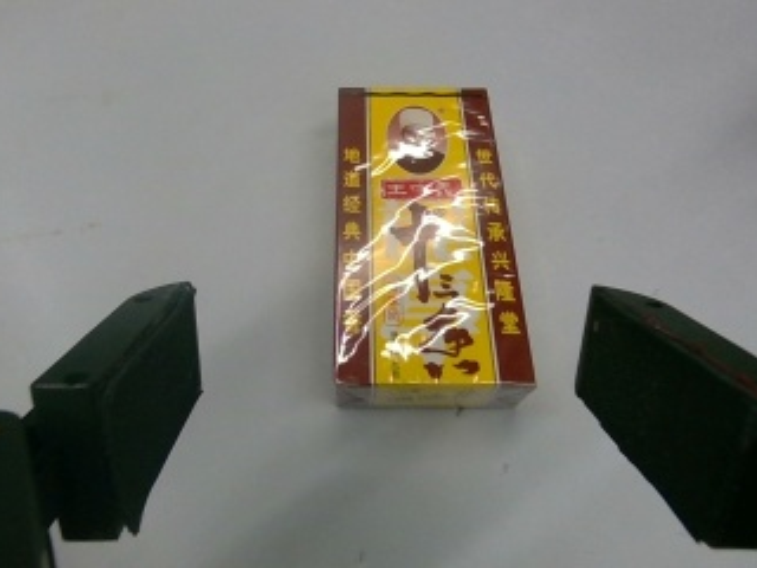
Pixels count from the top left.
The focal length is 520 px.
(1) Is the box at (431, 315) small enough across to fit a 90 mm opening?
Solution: Yes.
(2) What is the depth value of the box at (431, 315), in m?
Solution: About 0.156 m.
